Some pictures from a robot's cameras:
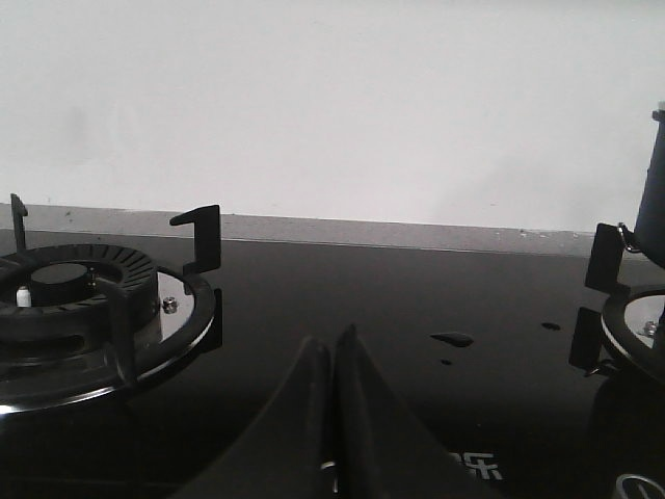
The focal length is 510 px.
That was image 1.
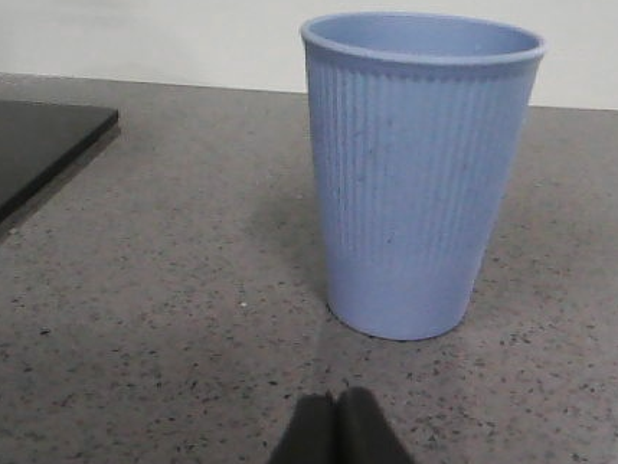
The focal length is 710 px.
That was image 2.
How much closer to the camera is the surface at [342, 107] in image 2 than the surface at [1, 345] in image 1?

45 mm

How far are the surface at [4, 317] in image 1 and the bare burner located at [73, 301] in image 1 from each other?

43 mm

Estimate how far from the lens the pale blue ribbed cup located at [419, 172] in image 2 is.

223 mm

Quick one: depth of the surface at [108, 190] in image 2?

384 mm

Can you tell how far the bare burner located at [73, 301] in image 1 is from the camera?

306 mm

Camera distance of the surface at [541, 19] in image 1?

514 mm

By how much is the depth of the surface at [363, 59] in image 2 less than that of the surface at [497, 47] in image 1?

310 mm

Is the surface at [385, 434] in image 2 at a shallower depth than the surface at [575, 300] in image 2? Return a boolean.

true

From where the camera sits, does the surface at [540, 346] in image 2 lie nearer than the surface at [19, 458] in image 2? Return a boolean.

false

